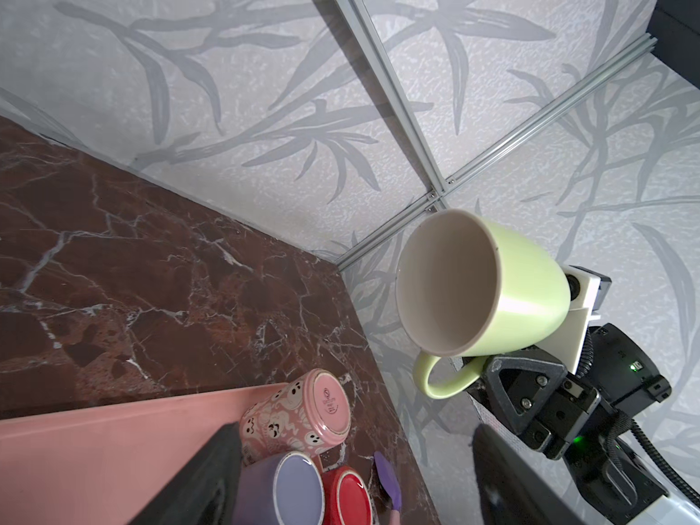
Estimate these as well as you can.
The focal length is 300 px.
left/right shift for the green mug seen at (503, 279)	0.07 metres right
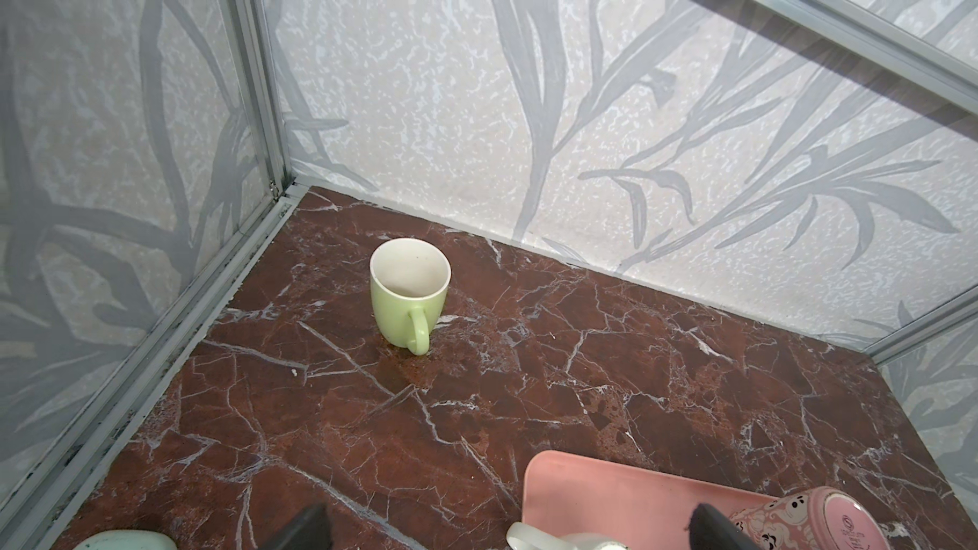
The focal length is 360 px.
left/right shift for the pink ghost-patterned cup	0.28 metres right
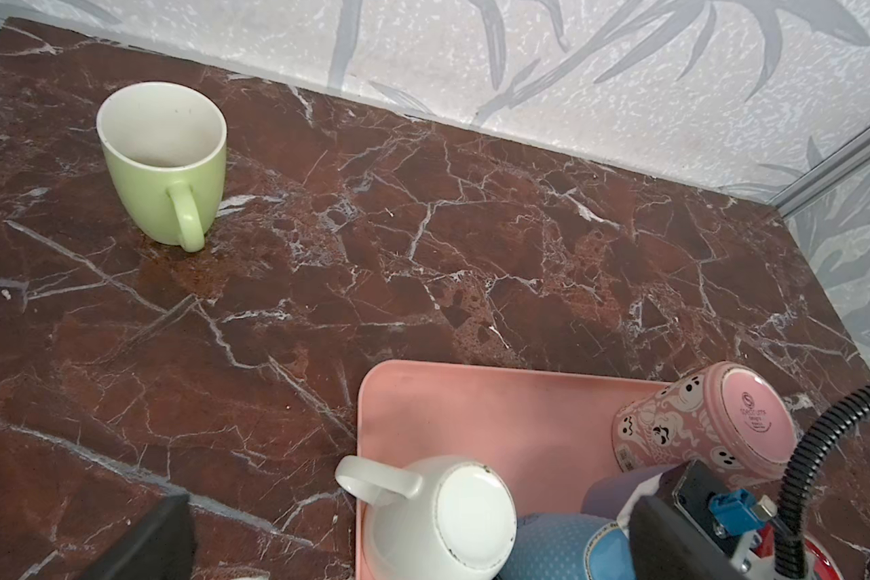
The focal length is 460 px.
left/right shift for the blue mug seen at (565, 578)	0.09 metres right
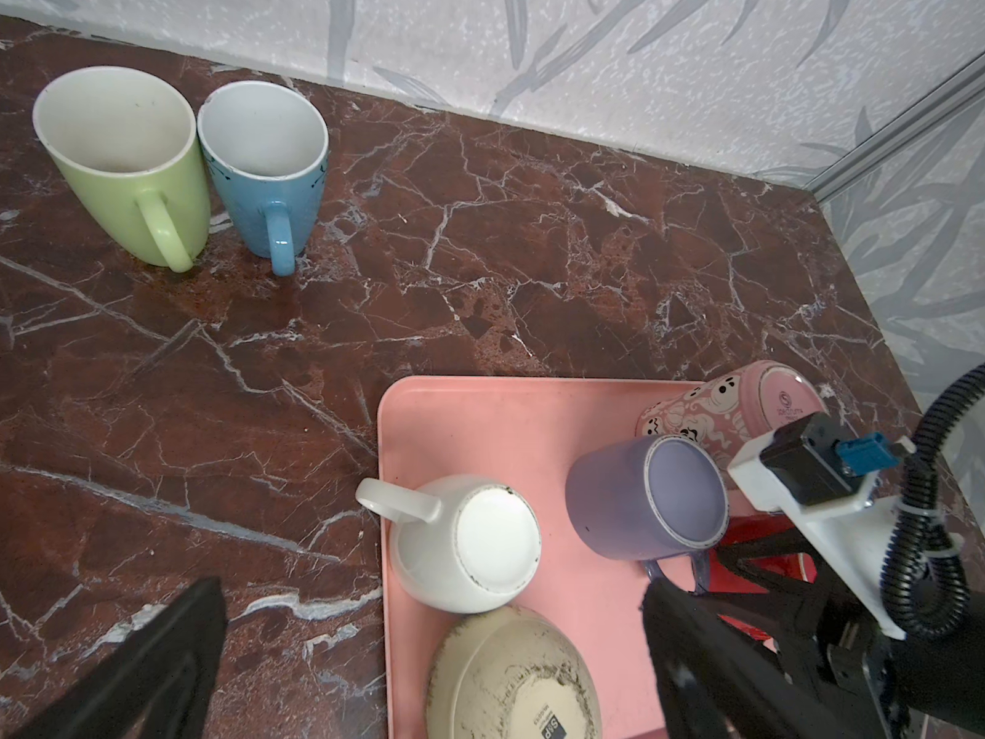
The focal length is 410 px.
left/right shift for the purple mug seen at (644, 488)	0.14 metres right
